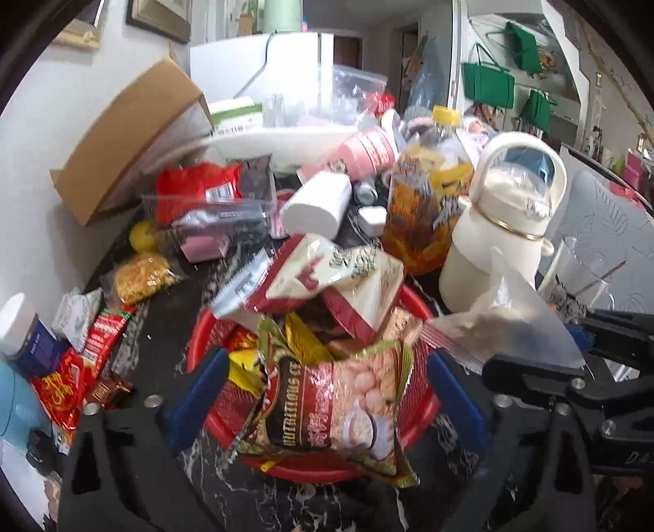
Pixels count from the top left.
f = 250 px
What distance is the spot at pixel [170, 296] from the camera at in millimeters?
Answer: 266
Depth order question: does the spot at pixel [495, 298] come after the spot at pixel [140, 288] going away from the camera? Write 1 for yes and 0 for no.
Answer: 0
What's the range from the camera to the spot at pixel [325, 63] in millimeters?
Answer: 649
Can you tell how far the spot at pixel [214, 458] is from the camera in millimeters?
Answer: 140
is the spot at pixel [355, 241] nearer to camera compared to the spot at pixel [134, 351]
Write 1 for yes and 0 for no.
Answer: 0
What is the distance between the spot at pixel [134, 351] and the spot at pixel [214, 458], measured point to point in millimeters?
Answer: 148
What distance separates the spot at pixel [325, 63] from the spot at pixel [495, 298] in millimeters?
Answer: 943
